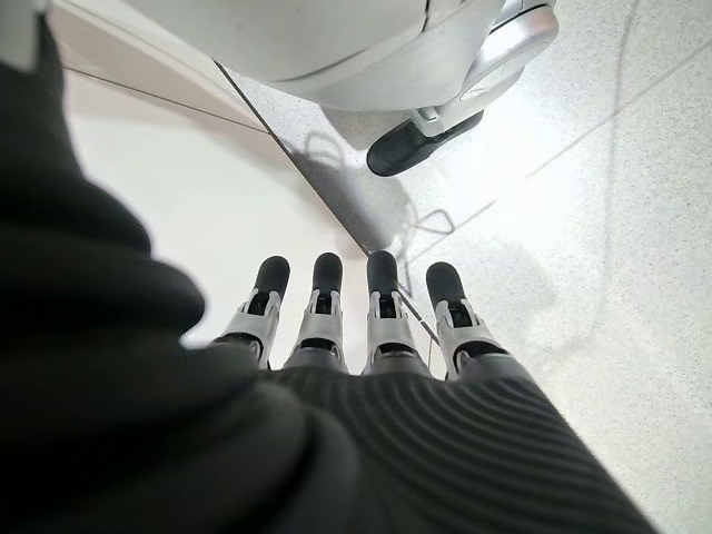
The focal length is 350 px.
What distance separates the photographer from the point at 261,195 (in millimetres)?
391

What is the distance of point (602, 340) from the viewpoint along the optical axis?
526 mm

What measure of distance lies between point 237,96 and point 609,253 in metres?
0.61

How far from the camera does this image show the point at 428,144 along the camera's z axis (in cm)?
51.9

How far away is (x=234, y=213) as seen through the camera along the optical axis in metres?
0.31

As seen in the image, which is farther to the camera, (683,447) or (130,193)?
(683,447)

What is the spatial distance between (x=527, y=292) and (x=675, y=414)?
0.845 feet

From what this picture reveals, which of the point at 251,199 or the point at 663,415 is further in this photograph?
the point at 663,415

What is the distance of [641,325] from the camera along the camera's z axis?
1.672ft

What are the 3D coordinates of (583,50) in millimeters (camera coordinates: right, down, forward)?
(341, -266, 489)

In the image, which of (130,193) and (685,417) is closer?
(130,193)

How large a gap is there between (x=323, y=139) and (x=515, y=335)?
44.6 cm

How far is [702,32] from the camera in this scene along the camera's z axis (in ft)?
1.48

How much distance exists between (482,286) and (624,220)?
20.5cm

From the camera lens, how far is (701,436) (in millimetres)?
501

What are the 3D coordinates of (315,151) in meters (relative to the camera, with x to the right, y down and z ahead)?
(-0.030, -0.163, 0.604)

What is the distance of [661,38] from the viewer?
0.46 m

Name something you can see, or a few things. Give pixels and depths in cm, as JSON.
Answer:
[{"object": "floor", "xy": [579, 200], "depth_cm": 51.1}]
